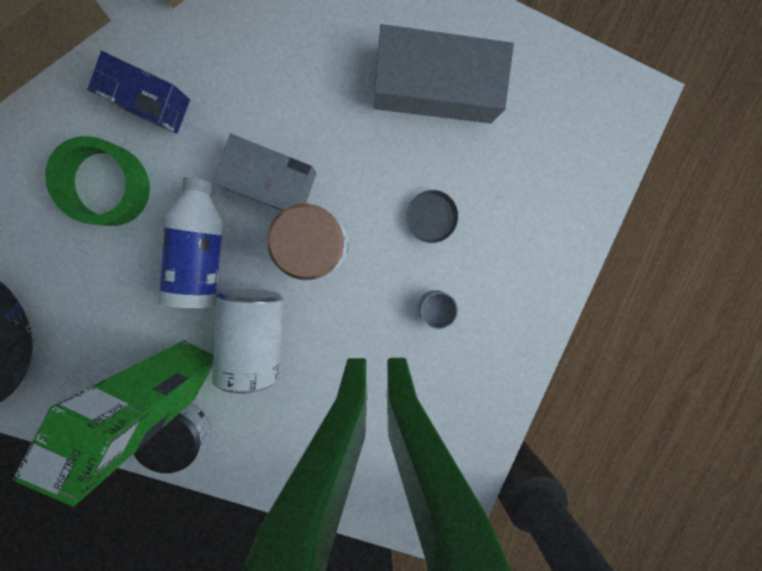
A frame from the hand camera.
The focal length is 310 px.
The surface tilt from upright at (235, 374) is 89 degrees.
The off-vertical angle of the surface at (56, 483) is 90 degrees.
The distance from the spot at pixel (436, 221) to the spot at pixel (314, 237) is 18.0 cm.
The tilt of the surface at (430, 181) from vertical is 90 degrees.
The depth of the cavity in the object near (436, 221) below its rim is 0.8 cm.
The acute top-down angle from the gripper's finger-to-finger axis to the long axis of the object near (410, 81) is 5 degrees.
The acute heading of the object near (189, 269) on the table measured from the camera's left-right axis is 82 degrees.
